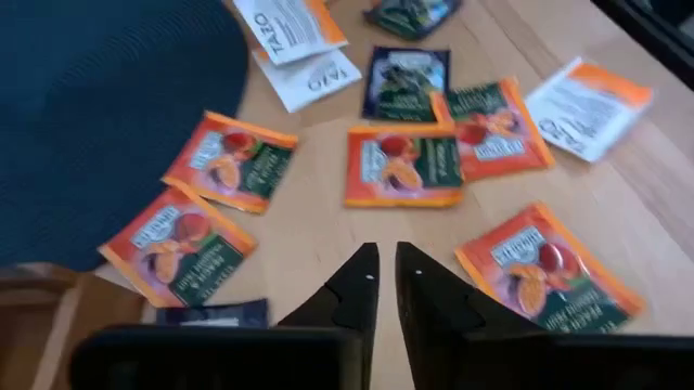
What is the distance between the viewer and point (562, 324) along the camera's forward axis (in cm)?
17.9

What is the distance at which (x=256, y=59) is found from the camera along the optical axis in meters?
0.309

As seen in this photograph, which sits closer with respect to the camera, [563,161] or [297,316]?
[297,316]

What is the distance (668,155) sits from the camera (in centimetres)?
22.9

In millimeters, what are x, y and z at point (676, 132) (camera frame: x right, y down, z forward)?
(223, -45, 238)

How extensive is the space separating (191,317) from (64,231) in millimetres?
119

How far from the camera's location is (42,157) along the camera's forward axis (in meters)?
0.269

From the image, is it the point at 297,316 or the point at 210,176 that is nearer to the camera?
the point at 297,316

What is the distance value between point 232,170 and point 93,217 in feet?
0.325

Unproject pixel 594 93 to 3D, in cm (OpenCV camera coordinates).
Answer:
(17.5, -7.5, 24.8)

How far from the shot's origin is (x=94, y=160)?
0.263 meters

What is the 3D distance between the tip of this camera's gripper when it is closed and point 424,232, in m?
0.112

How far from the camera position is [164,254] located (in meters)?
0.217

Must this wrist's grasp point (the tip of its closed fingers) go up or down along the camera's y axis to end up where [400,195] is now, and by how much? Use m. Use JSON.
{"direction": "up", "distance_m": 0.021}

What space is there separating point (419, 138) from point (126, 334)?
0.230 metres

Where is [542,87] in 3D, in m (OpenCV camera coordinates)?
(0.145, -0.084, 0.263)

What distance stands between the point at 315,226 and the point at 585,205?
0.169 meters

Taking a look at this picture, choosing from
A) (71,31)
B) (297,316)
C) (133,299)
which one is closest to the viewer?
(297,316)

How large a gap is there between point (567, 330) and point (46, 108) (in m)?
0.414

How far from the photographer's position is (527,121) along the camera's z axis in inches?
9.66

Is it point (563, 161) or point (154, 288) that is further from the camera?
point (563, 161)

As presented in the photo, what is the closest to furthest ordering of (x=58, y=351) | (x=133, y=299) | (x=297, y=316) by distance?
(x=297, y=316) → (x=58, y=351) → (x=133, y=299)

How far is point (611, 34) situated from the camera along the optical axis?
0.288m

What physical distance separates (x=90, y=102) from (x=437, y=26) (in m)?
0.307

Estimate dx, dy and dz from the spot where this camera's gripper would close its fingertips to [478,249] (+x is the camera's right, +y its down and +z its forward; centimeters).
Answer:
(6.5, 1.1, 9.4)

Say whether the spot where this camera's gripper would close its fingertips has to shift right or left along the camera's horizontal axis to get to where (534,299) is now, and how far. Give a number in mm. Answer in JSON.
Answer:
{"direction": "right", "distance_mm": 88}

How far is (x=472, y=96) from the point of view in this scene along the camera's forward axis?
260 mm
